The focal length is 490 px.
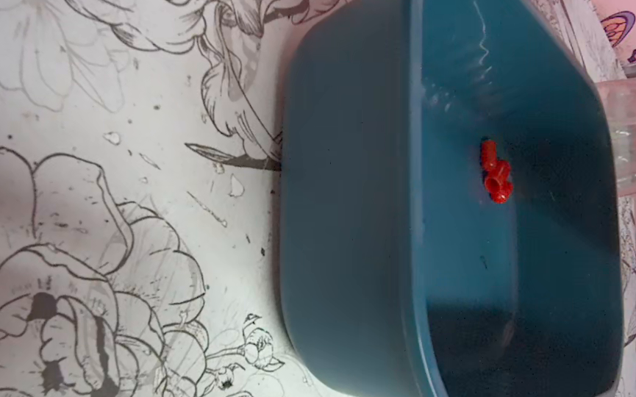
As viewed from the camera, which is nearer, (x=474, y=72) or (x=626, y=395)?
(x=474, y=72)

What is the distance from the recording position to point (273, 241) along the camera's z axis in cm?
18.7

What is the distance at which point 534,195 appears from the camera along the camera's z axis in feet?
1.100

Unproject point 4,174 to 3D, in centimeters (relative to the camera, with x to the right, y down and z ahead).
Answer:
(-7.9, -0.6, 11.8)

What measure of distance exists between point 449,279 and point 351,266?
0.473ft

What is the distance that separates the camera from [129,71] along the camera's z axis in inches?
5.88

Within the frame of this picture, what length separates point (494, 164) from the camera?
31.9 centimetres

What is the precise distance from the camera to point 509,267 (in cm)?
33.4

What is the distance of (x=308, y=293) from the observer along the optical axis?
0.542 ft

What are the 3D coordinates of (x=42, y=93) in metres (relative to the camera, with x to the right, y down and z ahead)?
(-0.075, -0.026, 0.128)

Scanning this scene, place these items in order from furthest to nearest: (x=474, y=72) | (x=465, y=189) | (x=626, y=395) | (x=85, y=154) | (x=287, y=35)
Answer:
(x=626, y=395), (x=465, y=189), (x=474, y=72), (x=287, y=35), (x=85, y=154)

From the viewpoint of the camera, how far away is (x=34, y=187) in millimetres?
123

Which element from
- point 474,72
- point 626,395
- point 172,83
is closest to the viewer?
point 172,83

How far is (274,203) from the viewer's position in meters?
0.189

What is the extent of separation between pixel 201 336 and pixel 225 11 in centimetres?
10.9

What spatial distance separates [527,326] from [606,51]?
476 mm

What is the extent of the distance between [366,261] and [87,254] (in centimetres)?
7.9

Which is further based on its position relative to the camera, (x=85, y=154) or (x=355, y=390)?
(x=355, y=390)

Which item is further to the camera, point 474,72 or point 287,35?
point 474,72

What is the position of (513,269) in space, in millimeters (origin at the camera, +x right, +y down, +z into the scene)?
(125, 45, 335)

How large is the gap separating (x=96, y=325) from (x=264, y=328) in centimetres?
6.5

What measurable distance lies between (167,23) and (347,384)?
128mm

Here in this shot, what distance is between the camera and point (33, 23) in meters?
0.129
